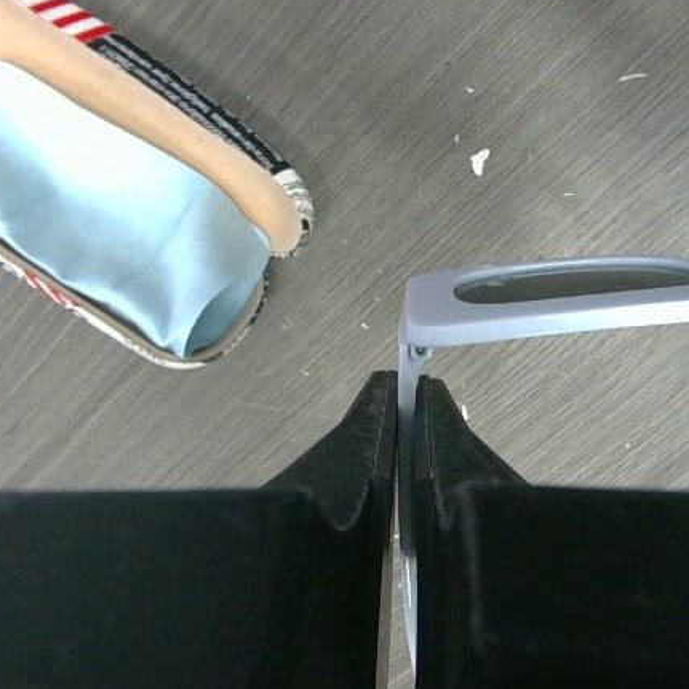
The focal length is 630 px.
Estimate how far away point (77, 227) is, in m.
0.239
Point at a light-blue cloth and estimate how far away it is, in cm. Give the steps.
Pixel: (103, 210)
Opposite edges: (40, 267), (128, 133)
Size in the image = sqrt((128 - 40)^2 + (267 - 133)^2) = 160 px
Physical size: about 6.1 cm
Depth = focal length * physical size / size in the image = 630 * 6.1 / 160 = 24.0 cm
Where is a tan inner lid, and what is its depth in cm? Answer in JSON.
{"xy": [11, 34], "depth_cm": 22.6}
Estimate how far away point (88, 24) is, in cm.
20.0
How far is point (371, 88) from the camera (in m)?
0.244
